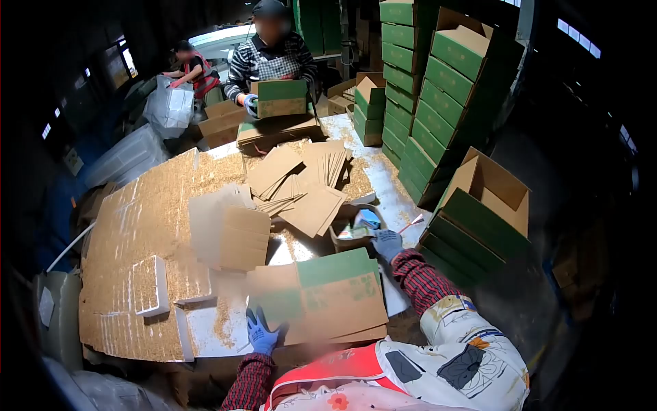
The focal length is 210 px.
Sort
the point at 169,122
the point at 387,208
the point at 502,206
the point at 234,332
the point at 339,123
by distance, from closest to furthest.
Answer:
the point at 502,206 < the point at 234,332 < the point at 387,208 < the point at 339,123 < the point at 169,122

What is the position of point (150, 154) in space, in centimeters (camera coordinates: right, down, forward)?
(-198.2, -58.1, 173.6)

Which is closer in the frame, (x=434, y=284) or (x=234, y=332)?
(x=434, y=284)

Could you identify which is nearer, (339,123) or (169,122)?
(339,123)

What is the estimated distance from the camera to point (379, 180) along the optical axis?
98.6 cm

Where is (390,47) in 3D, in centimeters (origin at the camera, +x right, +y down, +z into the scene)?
(24.7, -58.7, 58.8)

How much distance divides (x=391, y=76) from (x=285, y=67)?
25.02 inches

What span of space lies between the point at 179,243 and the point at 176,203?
0.259m

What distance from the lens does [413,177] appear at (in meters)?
0.855

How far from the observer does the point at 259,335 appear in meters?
0.512

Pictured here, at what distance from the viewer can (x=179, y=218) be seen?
32.72 inches

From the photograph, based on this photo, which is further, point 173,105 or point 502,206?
point 173,105

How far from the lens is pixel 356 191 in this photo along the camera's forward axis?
867 millimetres

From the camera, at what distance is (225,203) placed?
0.747 metres

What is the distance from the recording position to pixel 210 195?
2.535 feet

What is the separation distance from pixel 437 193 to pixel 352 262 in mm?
1059

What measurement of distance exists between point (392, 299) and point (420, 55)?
0.853 m

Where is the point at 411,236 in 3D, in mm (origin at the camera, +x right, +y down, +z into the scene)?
(367, 131, 821)

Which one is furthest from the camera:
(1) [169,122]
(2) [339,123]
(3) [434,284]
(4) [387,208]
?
(1) [169,122]

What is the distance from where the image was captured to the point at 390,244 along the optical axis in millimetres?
613

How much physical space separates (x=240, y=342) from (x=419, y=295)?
0.635m

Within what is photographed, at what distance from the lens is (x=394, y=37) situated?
0.536 meters

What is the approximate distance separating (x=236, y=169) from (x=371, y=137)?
0.718m
